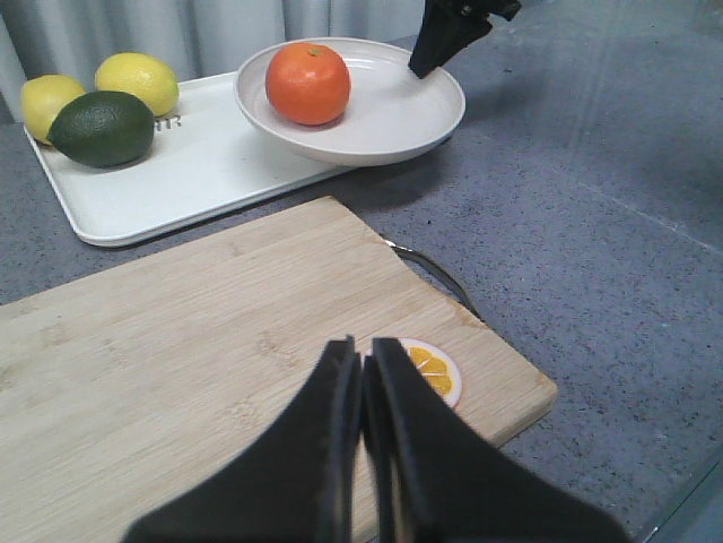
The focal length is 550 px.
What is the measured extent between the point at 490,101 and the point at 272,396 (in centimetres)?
48.4

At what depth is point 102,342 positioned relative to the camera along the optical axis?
0.327 metres

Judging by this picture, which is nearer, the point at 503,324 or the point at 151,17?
the point at 503,324

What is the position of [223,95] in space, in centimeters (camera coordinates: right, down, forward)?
(-16.2, -17.5, 64.8)

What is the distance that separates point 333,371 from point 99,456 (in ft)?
0.715

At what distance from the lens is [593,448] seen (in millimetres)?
295

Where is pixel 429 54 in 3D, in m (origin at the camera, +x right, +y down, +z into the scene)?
(0.062, -0.177, 0.513)

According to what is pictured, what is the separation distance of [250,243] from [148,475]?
0.181 metres

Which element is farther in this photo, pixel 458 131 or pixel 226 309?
pixel 458 131

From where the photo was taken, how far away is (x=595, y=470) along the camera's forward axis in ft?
0.936

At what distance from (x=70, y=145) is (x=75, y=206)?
0.181ft

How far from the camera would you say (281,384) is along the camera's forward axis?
1.001ft

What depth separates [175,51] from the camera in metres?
0.665

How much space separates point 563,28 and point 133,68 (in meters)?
0.669

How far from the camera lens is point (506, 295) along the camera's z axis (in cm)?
38.9

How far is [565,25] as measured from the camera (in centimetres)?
90.5

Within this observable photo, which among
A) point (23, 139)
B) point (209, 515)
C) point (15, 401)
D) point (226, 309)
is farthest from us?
point (23, 139)

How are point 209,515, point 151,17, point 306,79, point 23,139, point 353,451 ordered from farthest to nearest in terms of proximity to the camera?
1. point 151,17
2. point 23,139
3. point 306,79
4. point 353,451
5. point 209,515

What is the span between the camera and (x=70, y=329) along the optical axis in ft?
1.096

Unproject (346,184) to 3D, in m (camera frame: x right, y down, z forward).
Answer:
(-0.015, -0.056, 0.504)

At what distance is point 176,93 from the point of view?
583 mm

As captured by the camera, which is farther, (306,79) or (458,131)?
(458,131)

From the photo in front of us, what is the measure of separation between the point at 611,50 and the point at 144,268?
73.2 cm
